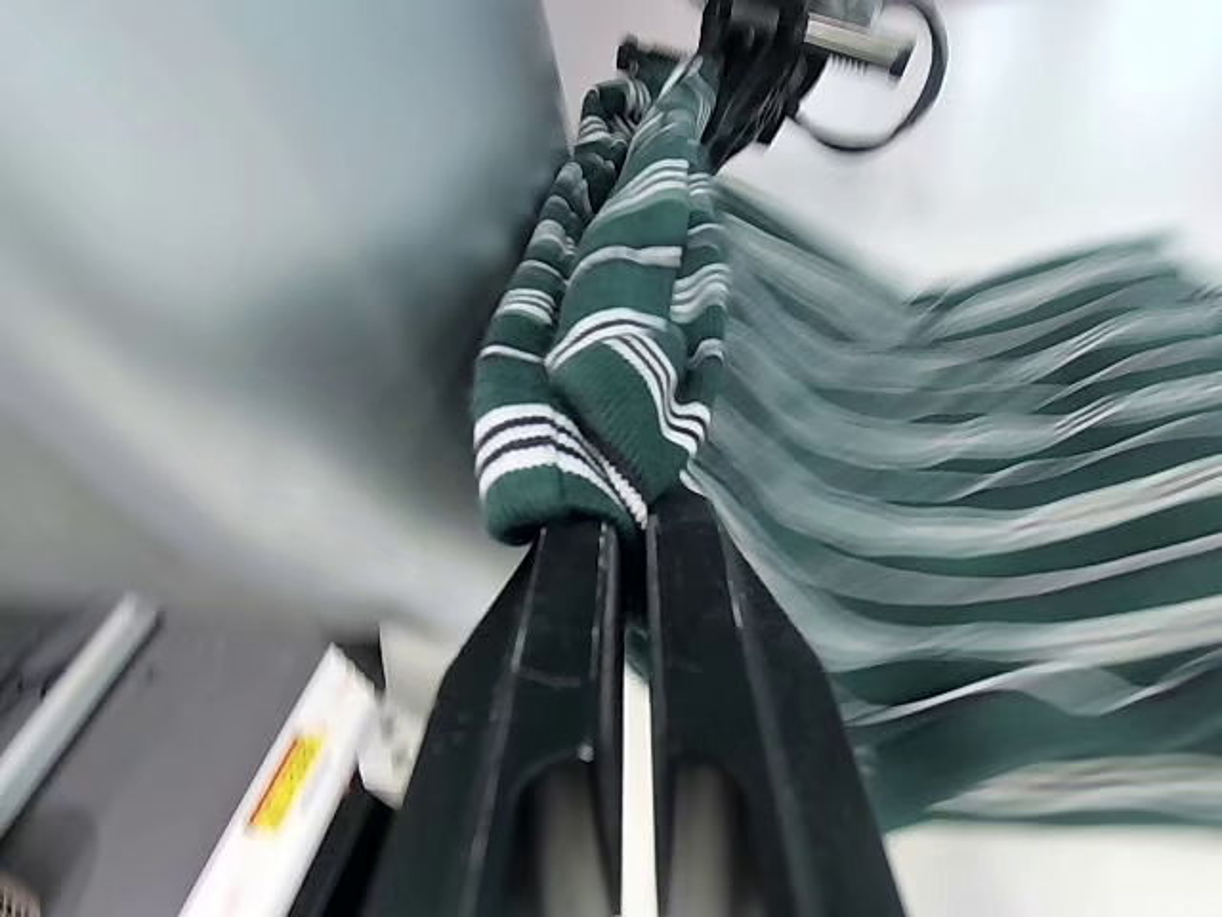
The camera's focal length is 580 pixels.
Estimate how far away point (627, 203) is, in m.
0.127
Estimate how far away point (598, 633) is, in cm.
6.3
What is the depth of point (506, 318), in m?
0.113
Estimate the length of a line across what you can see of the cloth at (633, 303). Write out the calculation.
True size: about 4.6 cm
Edges: (506, 292), (722, 312)
Apparent size = sqrt((722 - 506)^2 + (312 - 292)^2) = 217 px
